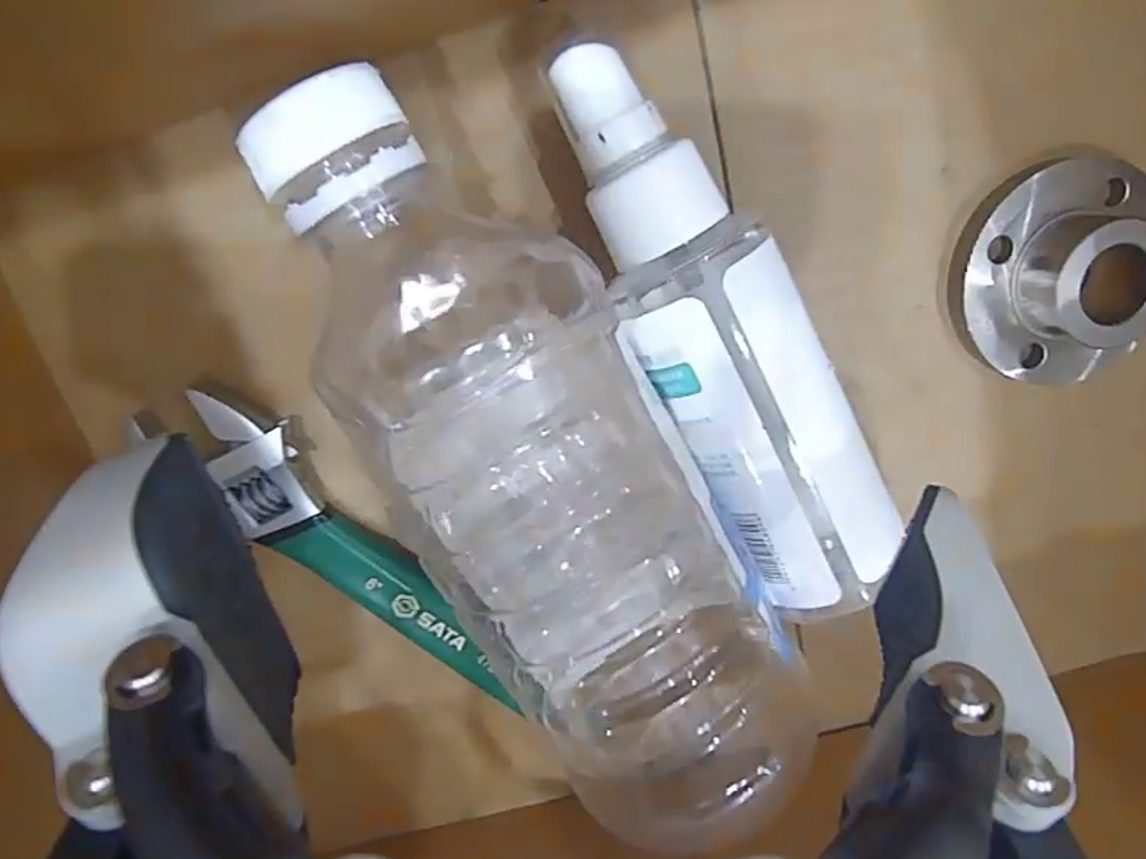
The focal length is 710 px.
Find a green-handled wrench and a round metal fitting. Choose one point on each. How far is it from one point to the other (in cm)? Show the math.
Green-handled wrench: pixel (271, 501), depth ≈ 18.9 cm
Round metal fitting: pixel (1065, 269), depth ≈ 16.0 cm
Offset across the image ≈ 20.3 cm
Depth offset = 18.9 - 16.0 = 2.9 cm
Straight-line distance = sqrt(offset across the image^2 + depth offset^2) = sqrt(20.3^2 + 2.9^2) = 20.5 cm
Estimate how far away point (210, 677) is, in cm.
8.5
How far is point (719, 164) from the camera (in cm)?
17.2
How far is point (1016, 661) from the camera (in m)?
0.091
